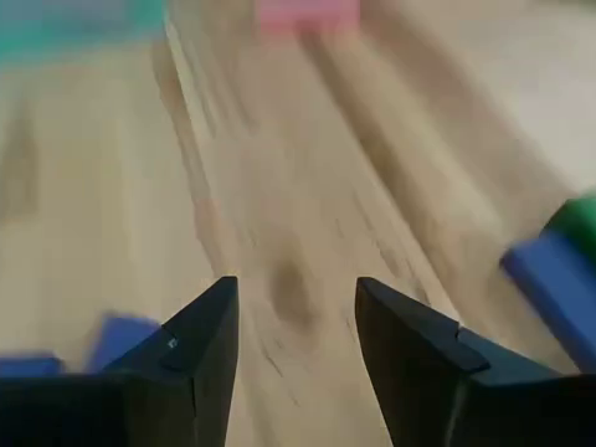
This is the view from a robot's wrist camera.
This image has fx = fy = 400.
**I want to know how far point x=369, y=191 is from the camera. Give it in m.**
It's roughly 0.213 meters from the lens.

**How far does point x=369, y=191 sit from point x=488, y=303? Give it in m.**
Just about 0.076 meters.

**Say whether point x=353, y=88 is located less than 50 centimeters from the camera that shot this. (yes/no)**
Yes

